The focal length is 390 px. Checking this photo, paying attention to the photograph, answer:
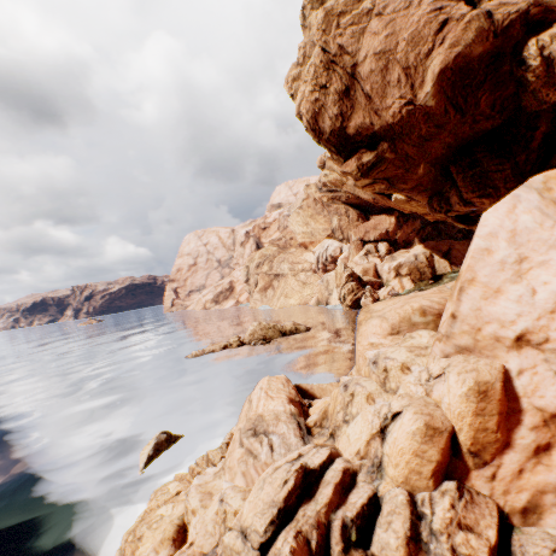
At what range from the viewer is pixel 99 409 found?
3465cm

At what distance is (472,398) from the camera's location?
25.3 feet

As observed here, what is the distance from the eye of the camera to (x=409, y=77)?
32716mm

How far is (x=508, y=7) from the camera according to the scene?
2939 cm

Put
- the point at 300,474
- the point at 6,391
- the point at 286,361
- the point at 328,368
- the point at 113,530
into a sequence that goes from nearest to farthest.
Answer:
the point at 300,474
the point at 113,530
the point at 328,368
the point at 286,361
the point at 6,391

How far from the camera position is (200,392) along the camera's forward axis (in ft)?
112

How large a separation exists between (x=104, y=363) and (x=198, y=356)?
16.3m

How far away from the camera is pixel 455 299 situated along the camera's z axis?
8.91 meters

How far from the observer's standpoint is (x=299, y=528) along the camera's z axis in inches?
289

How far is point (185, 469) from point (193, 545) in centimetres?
1100

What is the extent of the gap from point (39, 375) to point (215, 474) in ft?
180

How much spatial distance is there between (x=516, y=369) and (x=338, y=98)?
35626 mm

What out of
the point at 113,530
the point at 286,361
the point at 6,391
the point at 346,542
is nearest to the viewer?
the point at 346,542

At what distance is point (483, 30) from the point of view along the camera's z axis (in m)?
29.6

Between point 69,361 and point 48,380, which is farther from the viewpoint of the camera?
point 69,361

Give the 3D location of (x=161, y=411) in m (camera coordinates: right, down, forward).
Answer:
(-9.17, 10.76, 30.77)

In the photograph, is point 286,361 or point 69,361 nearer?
point 286,361

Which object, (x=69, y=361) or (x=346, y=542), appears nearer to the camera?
(x=346, y=542)

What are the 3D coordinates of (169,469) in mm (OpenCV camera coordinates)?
(-5804, 10423, 20537)

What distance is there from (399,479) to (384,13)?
1522 inches

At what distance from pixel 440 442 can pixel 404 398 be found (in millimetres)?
1538

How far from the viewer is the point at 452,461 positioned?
808cm

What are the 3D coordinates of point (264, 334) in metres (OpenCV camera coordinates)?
(-1.64, 7.95, 52.52)
